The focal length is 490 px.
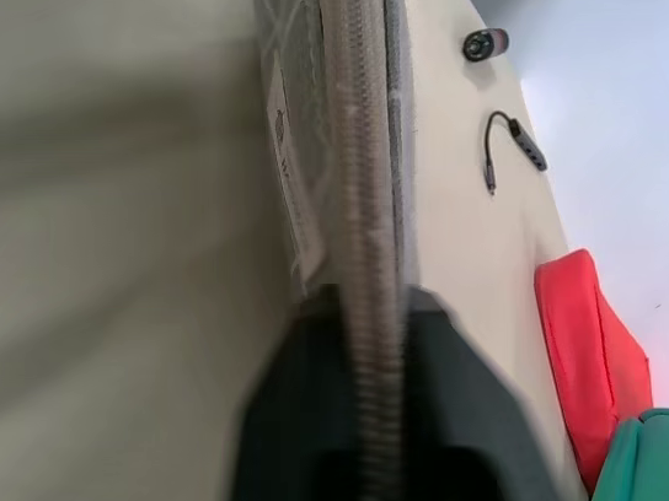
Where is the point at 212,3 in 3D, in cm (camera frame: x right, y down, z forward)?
(-4.8, -9.8, 19.4)

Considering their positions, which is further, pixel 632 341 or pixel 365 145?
pixel 632 341

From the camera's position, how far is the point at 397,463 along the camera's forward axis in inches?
2.47

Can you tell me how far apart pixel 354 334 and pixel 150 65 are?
0.130 metres

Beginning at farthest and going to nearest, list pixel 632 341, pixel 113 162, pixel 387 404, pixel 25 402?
1. pixel 632 341
2. pixel 113 162
3. pixel 25 402
4. pixel 387 404

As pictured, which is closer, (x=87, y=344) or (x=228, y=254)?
(x=87, y=344)

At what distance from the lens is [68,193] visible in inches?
4.63

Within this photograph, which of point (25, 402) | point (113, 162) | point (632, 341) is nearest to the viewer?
point (25, 402)

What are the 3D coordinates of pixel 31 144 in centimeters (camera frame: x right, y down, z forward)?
(-7.2, -2.5, 11.5)

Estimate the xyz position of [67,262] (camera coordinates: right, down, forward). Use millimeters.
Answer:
(-61, 3, 111)

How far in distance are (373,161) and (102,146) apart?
0.095 meters

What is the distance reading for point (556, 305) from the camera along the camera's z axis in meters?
0.415

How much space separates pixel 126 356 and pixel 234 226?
57mm

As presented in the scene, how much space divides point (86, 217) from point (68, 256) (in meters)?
0.012

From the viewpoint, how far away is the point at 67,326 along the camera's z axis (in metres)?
0.105

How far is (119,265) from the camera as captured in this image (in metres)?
0.120

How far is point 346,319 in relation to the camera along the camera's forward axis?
6.6 cm

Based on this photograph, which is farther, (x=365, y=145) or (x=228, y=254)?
(x=228, y=254)

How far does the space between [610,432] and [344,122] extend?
0.383 meters

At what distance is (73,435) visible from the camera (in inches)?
3.83

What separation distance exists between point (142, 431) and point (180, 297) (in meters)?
0.036

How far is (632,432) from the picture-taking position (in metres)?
0.341

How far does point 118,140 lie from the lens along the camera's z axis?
0.443 feet
